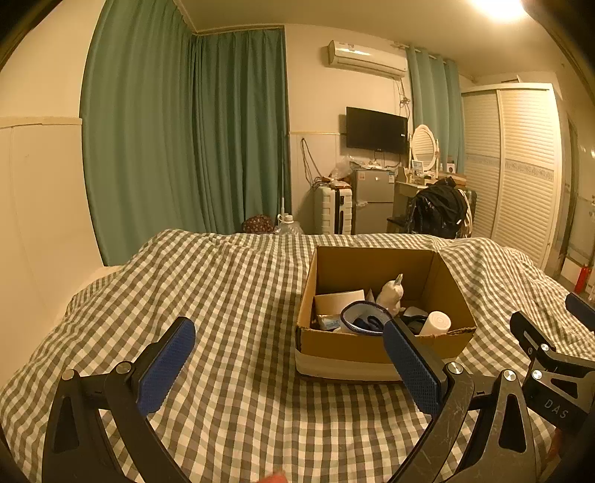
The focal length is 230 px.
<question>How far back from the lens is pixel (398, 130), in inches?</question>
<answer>approx. 77.8 inches</answer>
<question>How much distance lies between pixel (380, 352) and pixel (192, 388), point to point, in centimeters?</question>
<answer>approx. 20.7 centimeters</answer>
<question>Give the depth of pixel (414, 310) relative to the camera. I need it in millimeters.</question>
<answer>approx. 335 millimeters</answer>
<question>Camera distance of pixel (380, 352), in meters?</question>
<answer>approx. 0.211 meters</answer>
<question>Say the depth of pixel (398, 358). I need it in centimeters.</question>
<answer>approx. 8.6 centimeters</answer>
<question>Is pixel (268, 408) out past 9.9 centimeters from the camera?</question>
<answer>yes</answer>
